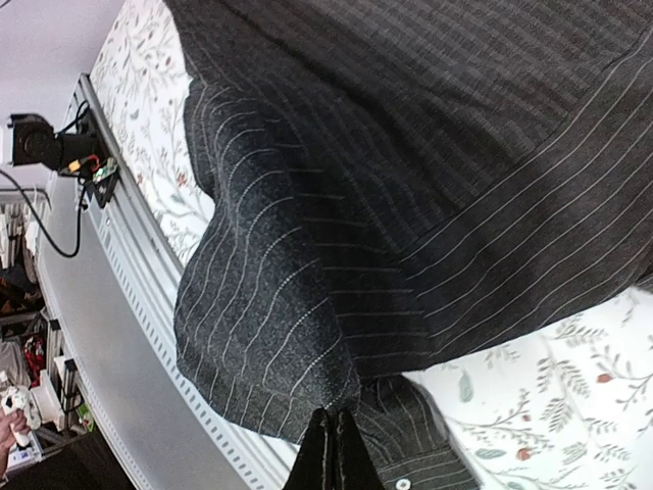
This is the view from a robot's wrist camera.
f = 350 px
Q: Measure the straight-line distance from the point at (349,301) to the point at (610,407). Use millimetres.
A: About 196mm
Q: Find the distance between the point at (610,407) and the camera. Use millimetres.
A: About 161mm
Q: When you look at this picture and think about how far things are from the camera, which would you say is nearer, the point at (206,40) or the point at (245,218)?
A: The point at (245,218)
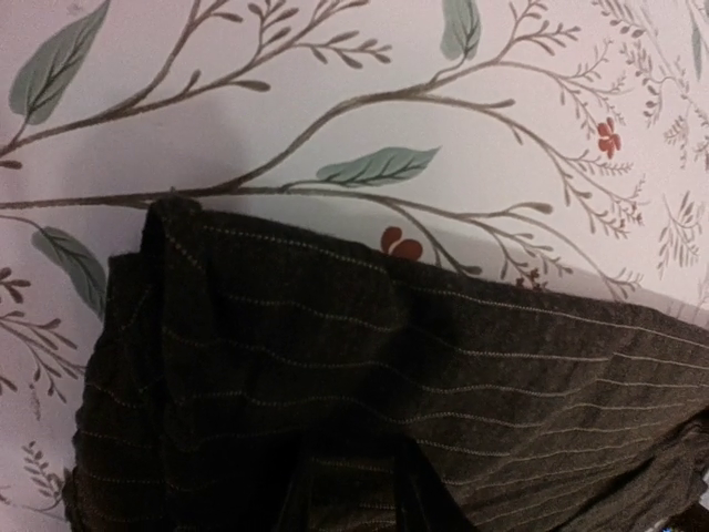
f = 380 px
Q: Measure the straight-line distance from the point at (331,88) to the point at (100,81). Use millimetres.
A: About 50mm
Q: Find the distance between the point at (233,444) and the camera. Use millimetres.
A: About 74mm
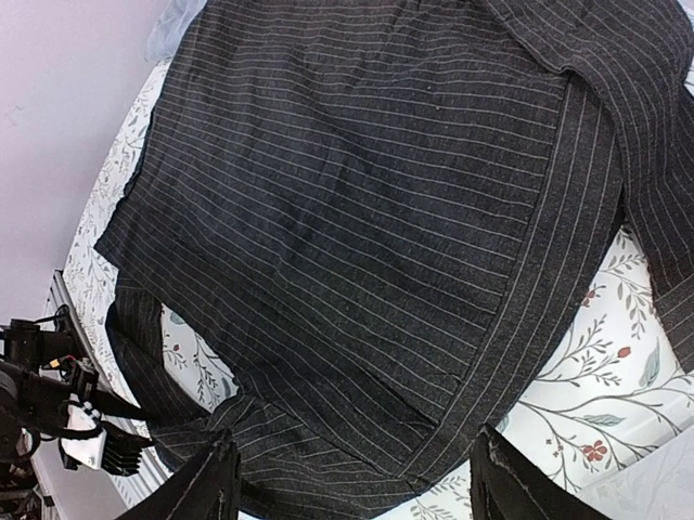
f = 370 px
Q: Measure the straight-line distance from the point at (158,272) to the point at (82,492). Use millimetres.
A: About 496mm
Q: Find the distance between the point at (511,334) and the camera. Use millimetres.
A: About 194mm
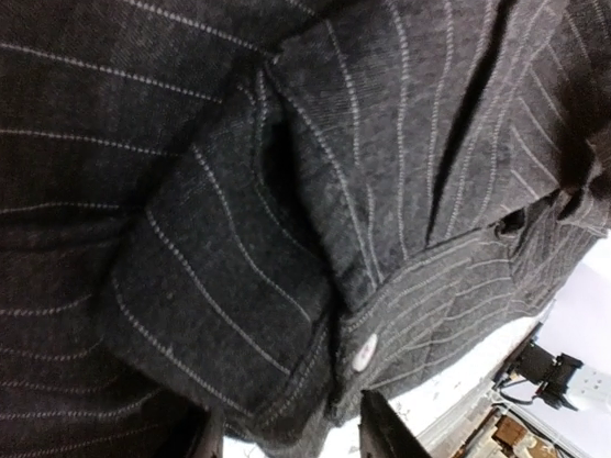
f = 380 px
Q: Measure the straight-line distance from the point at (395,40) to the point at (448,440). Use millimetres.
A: About 686mm
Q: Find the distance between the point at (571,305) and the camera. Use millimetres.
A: About 682mm
